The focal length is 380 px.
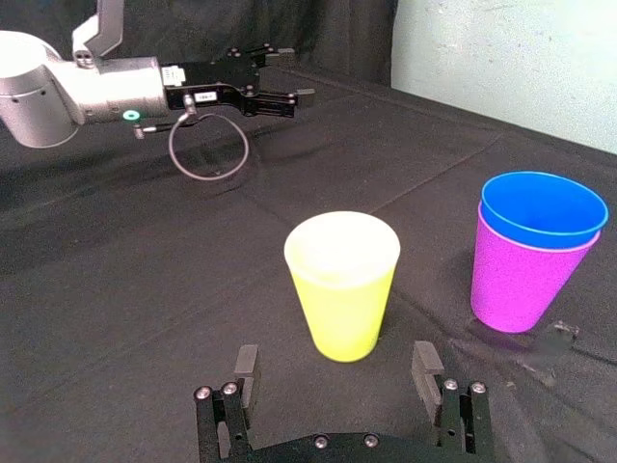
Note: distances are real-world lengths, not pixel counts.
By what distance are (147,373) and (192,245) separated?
5.20 inches

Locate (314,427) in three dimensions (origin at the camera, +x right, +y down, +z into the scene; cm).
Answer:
(0.1, 10.8, 21.4)

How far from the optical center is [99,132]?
23.22 inches

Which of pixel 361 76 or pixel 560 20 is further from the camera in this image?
pixel 361 76

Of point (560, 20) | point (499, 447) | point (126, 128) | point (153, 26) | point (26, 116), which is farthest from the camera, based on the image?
point (153, 26)

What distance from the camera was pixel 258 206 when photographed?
0.395 meters

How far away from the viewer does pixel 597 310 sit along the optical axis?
0.859 feet

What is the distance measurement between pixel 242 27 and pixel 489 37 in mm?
496

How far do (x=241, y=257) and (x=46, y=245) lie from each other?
0.200m

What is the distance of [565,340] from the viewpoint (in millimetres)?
245

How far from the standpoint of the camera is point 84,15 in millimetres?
645

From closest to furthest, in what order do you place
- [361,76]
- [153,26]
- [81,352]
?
[81,352], [153,26], [361,76]

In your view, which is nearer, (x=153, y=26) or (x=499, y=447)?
(x=499, y=447)

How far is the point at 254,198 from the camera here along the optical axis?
1.337 ft

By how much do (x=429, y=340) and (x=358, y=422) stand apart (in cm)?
7.5

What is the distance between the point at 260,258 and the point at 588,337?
246 mm

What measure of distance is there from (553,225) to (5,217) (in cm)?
52.3

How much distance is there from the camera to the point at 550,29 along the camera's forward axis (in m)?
0.647

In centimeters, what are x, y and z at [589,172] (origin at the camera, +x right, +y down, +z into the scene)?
(29.2, -6.9, 39.6)

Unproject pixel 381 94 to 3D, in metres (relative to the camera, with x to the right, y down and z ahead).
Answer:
(0.115, -0.240, 0.632)

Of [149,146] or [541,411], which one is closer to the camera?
[541,411]

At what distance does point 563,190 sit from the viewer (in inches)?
9.00

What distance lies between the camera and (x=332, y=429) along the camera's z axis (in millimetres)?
212
